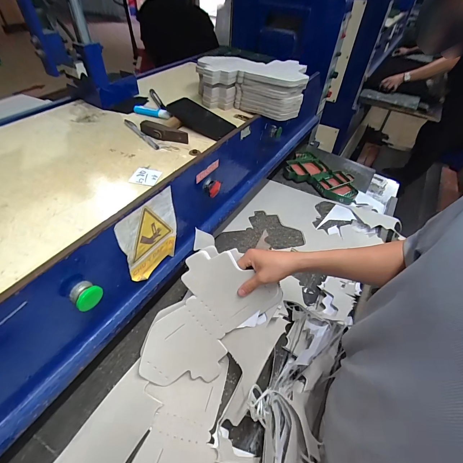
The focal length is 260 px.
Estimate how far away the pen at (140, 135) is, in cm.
58.0
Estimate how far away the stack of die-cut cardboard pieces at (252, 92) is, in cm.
69.6
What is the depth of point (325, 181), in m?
1.00
